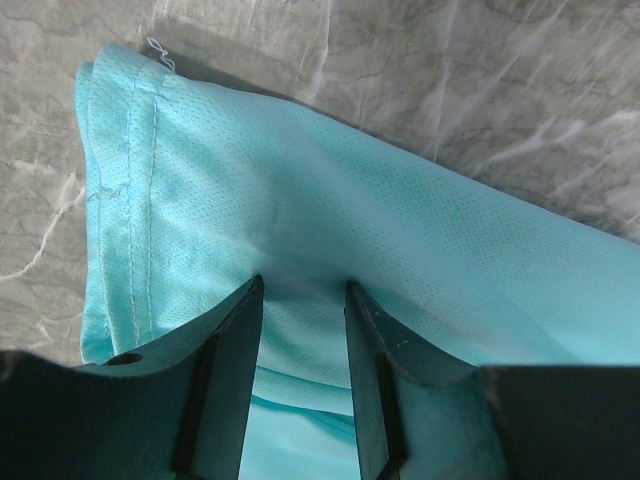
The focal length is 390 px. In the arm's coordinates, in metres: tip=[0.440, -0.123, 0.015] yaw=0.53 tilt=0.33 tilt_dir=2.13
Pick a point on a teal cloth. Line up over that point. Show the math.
Teal cloth: pixel (218, 185)
Spot straight below the gripper: (303, 289)
Gap right in the image ~ -0.026 m
Gap up in the image ~ 0.043 m
Image right, in the arm's axes = (cos(yaw), sin(yaw)) = (cos(0.53), sin(0.53)) = (0.863, 0.506)
Image up, in the arm's axes = (-sin(yaw), cos(yaw)) = (-0.506, 0.863)
Move = gap right * image right + gap up * image up = -0.026 * (0.863, 0.506) + 0.043 * (-0.506, 0.863) = (-0.044, 0.024) m
Goal = tip + move = (0.440, -0.123) + (-0.044, 0.024) = (0.396, -0.099) m
Distance to move = sqrt((-0.044)**2 + 0.024**2) = 0.050 m
Lined up to begin with (within 0.02 m)? 0.050 >= 0.02, so no
